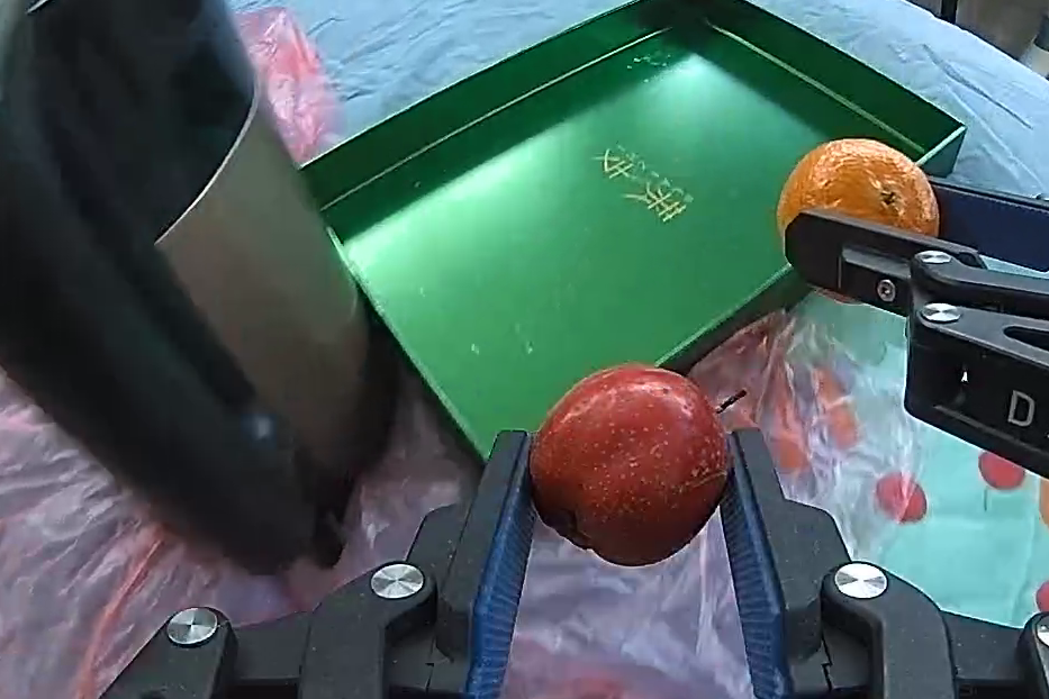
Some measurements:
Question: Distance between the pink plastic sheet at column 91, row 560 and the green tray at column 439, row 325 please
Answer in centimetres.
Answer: About 20.7 cm.

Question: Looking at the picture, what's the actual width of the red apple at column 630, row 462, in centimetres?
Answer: About 3.1 cm.

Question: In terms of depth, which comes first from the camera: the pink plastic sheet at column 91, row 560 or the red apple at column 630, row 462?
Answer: The red apple.

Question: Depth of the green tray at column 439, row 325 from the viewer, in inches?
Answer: About 12.3 in.

